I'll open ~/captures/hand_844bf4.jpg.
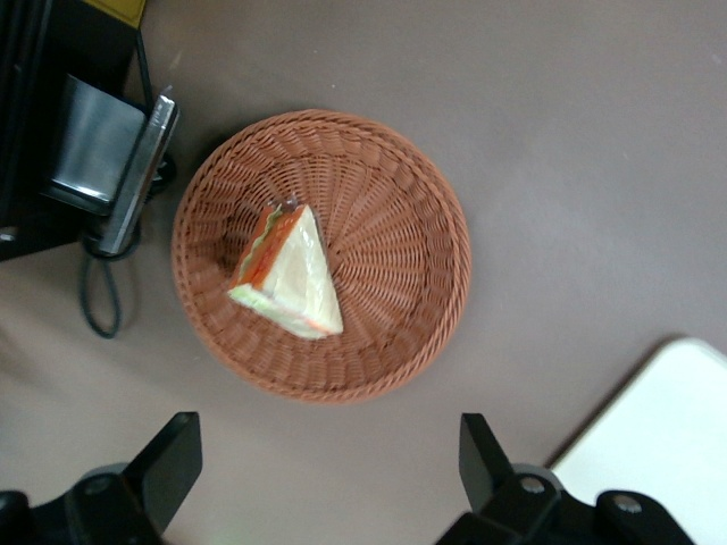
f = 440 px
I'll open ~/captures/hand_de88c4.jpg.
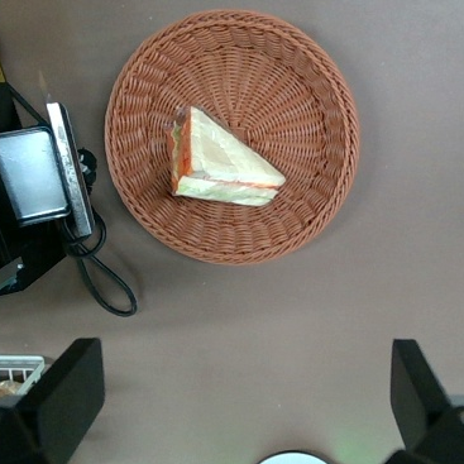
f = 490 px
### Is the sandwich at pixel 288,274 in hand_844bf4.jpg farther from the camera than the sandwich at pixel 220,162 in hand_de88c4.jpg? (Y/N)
N.

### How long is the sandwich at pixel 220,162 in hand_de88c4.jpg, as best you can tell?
132 mm.

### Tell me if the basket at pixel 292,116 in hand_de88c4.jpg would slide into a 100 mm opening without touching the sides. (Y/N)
N.

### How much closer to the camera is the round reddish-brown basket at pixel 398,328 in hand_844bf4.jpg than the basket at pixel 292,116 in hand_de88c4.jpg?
109 mm.

